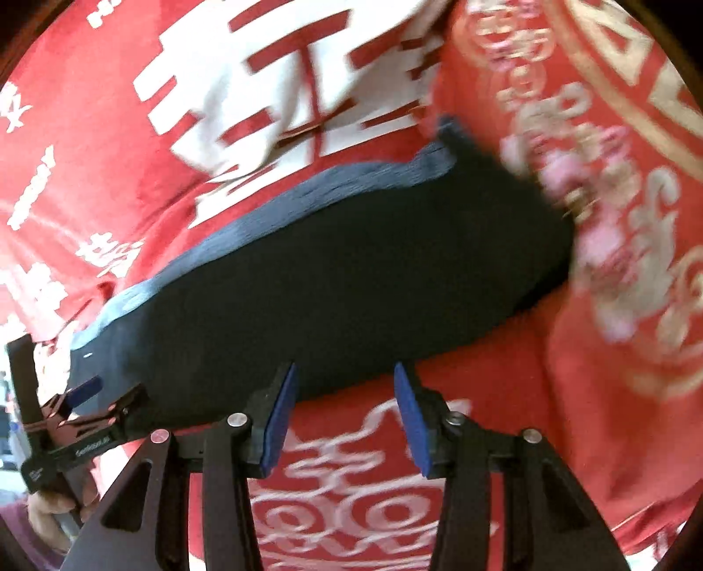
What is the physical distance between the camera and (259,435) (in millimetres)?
71

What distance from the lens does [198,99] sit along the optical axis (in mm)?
205

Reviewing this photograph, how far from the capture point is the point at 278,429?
8.1cm

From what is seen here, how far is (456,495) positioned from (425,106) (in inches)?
13.45

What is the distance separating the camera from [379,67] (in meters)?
0.207

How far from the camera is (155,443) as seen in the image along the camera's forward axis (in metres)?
0.060

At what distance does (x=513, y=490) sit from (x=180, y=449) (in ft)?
0.338

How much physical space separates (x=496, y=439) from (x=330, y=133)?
30.9 centimetres

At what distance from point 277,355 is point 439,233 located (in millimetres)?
145

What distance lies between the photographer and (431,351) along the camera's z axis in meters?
0.162

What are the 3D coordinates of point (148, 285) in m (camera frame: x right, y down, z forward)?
(-0.236, -0.016, 0.261)

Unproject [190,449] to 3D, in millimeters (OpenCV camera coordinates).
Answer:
(-49, 48, 66)

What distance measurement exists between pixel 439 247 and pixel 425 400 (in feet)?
0.402

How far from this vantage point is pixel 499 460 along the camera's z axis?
6.3 cm

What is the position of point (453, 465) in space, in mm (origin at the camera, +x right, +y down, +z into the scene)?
(30, 47, 61)

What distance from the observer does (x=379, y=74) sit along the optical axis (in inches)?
8.41

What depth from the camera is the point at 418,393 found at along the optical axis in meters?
0.091

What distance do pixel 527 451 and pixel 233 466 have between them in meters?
0.085
